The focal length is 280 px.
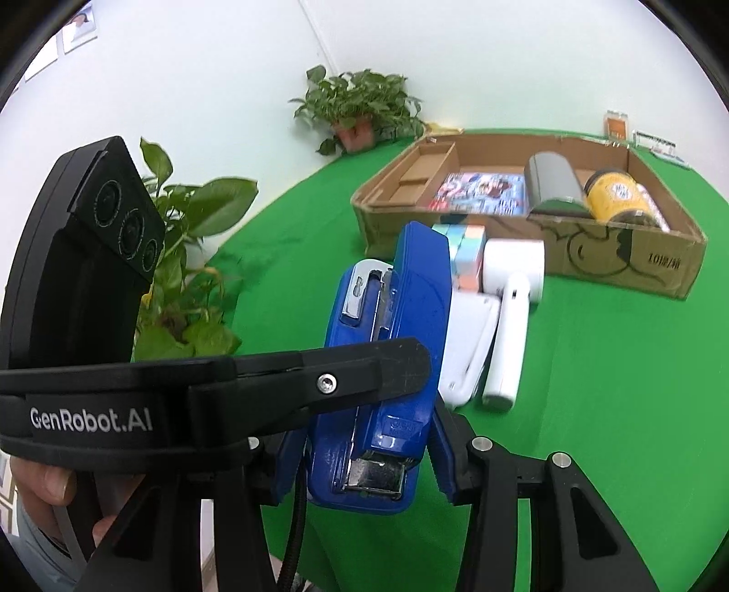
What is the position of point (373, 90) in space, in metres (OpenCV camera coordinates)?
(0.045, -0.770, 0.742)

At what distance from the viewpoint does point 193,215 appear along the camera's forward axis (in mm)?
301

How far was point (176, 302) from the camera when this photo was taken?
0.316 metres

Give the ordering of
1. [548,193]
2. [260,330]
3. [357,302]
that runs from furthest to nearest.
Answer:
[260,330], [548,193], [357,302]

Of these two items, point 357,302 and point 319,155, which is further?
point 319,155

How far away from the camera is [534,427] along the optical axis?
0.173m

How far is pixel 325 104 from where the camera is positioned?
0.810 metres

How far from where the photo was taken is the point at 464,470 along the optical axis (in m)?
0.071

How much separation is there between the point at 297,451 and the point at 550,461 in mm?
86

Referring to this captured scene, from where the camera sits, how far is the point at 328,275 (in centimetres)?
40.6

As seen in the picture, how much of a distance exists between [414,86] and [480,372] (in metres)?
1.098

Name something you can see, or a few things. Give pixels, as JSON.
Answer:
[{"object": "green tabletop", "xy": [615, 364]}]

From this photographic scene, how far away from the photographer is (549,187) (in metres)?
0.234

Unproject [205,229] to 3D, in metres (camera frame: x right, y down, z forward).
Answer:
(-0.204, -0.110, 0.316)

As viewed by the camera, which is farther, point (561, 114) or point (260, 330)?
point (561, 114)

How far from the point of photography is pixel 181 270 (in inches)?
12.13

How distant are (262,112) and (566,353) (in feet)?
3.246

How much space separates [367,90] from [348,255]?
759 millimetres
